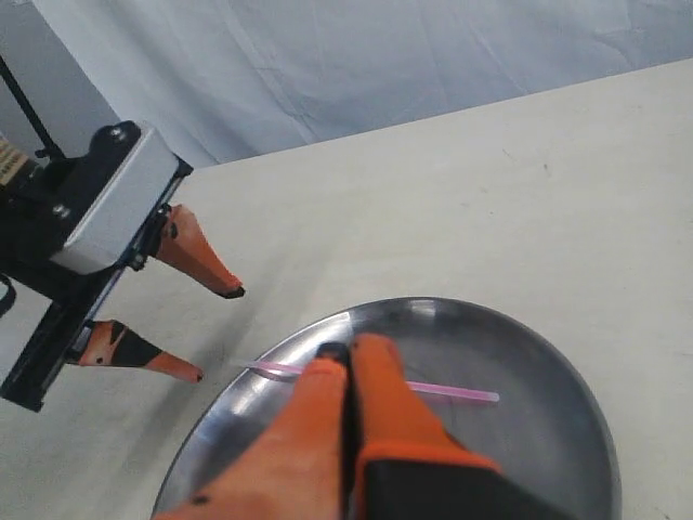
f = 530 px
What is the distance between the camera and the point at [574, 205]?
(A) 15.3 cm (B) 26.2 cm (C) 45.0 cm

(C)

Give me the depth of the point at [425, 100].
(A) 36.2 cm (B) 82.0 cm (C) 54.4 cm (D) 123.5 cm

(B)

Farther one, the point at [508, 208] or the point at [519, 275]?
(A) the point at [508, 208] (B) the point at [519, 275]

(A)

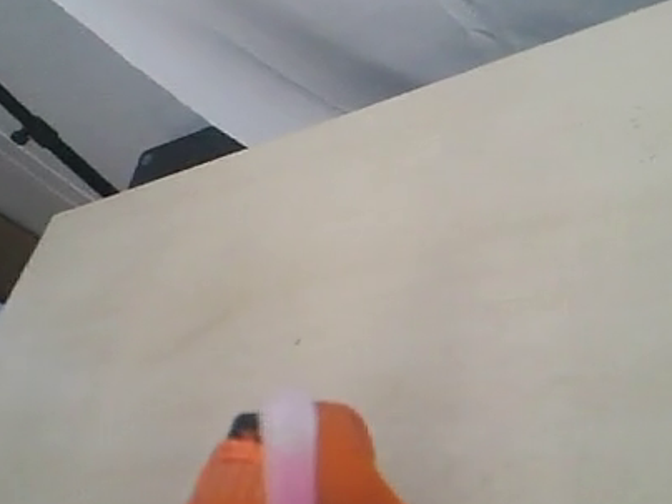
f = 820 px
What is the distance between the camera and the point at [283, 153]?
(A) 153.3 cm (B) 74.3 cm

(B)

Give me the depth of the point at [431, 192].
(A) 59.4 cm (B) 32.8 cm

(A)

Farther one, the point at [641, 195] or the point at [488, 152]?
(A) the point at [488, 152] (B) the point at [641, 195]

(A)

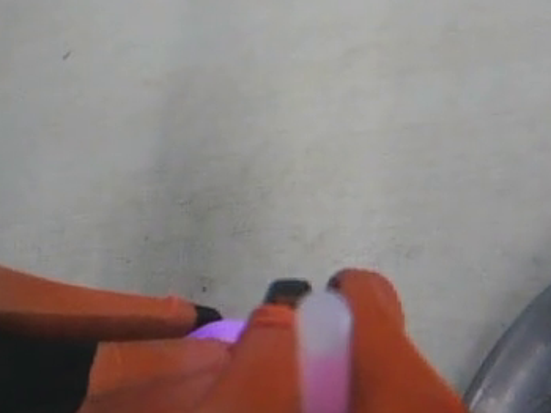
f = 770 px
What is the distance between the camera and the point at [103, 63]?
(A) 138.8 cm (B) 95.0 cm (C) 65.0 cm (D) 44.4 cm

(D)

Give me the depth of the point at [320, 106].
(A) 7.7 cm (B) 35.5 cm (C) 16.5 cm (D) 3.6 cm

(B)

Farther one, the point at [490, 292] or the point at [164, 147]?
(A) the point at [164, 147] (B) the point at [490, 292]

(A)

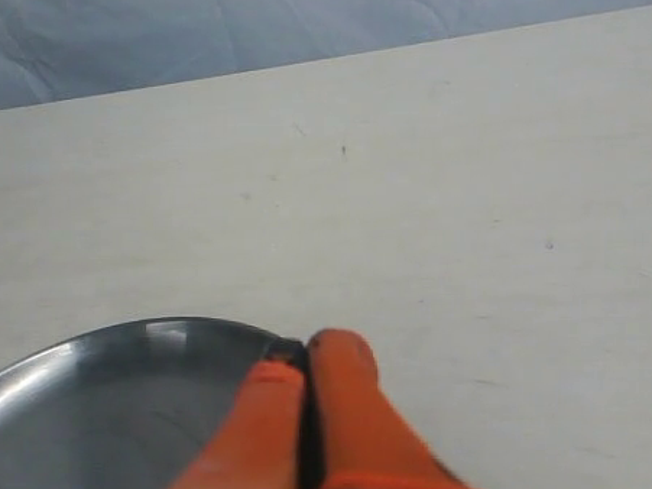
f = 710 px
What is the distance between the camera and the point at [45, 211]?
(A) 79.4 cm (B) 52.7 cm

(B)

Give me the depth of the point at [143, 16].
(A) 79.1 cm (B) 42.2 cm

(A)

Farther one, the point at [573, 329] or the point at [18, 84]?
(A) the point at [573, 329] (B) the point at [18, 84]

(B)

